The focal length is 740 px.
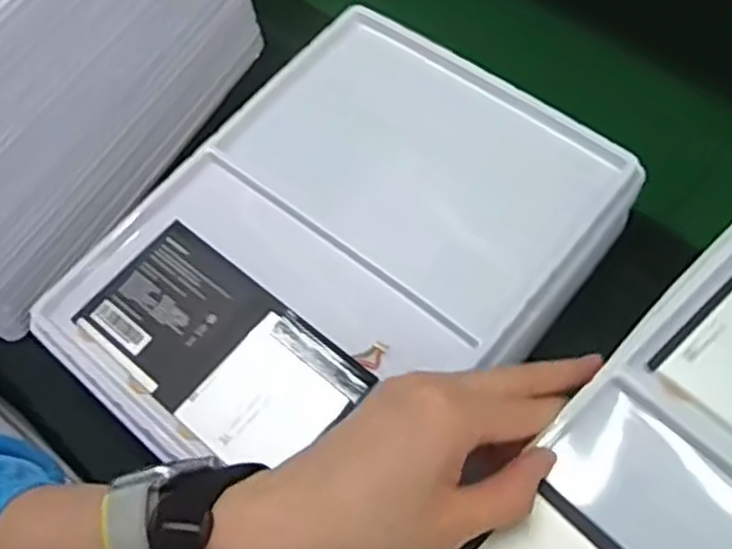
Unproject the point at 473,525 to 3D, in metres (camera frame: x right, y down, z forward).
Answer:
(0.044, 0.102, 0.304)

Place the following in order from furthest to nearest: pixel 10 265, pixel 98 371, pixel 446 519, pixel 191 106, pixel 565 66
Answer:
1. pixel 565 66
2. pixel 191 106
3. pixel 10 265
4. pixel 98 371
5. pixel 446 519

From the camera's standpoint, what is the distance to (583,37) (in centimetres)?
111.8

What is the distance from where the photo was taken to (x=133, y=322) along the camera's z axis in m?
0.457

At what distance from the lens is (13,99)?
446 mm

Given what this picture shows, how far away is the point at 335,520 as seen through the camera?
0.295m

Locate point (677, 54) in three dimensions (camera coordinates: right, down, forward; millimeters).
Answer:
(437, -309, 1054)

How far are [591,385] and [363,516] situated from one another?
0.125 metres

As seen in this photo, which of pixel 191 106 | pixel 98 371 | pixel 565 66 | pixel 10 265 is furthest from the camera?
pixel 565 66

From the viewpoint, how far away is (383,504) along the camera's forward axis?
294 millimetres

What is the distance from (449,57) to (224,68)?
0.637 ft

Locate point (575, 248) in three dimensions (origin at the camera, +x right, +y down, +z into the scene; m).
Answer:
(0.128, -0.016, 0.456)

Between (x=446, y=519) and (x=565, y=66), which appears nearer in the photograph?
(x=446, y=519)

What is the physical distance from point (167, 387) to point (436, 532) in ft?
0.667

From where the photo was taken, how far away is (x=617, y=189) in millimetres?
469

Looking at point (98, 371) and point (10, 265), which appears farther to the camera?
point (10, 265)

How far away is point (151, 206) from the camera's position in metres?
0.498

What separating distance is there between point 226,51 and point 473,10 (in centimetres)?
64.5

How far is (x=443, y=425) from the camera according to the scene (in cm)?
30.4

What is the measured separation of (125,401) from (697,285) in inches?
12.52

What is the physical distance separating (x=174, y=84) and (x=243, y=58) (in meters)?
0.087

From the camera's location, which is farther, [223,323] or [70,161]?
[70,161]

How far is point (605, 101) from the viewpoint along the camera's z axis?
1.118 metres
